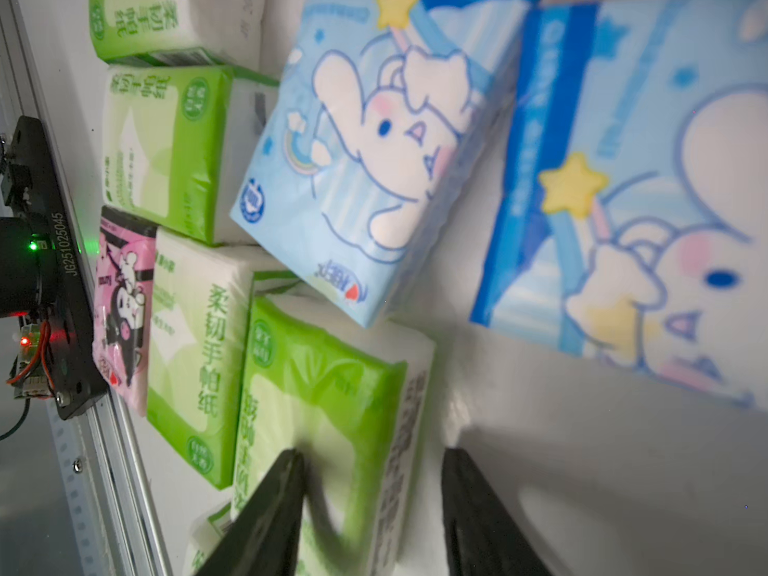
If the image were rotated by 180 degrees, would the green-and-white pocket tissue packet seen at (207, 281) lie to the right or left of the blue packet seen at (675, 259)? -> Right.
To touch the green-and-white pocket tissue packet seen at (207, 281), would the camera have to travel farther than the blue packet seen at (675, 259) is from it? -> Yes.
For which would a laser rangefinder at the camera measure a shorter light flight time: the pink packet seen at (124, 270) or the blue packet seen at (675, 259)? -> The blue packet.
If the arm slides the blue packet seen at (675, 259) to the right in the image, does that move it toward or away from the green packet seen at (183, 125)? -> Away from.
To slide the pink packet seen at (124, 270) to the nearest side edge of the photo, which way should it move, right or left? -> Left.
